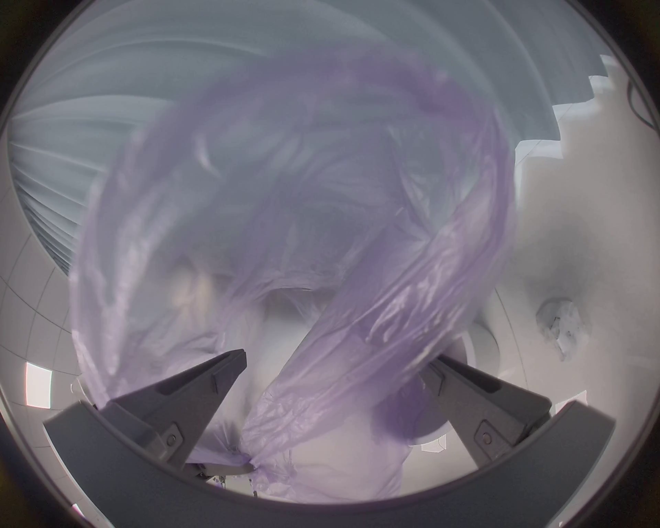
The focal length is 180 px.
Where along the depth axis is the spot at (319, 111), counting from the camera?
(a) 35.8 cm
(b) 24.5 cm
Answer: (b)
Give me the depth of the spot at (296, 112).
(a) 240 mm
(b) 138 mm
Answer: (a)
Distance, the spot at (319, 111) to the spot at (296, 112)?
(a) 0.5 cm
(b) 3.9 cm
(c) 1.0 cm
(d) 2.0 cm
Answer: (b)
